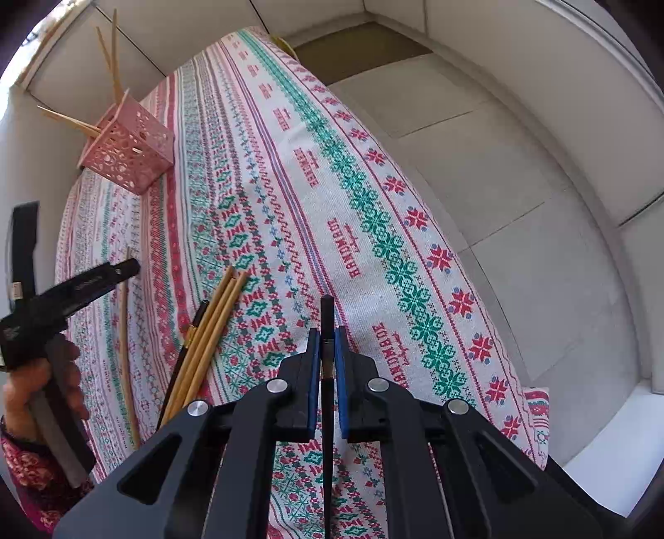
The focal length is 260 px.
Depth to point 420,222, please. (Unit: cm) 14.6 centimeters
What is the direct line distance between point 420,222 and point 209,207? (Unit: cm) 16.3 centimeters
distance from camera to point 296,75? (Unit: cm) 21.7 centimeters
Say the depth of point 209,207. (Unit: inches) 7.6 inches
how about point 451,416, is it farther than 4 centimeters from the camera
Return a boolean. True
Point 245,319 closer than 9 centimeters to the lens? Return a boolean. False
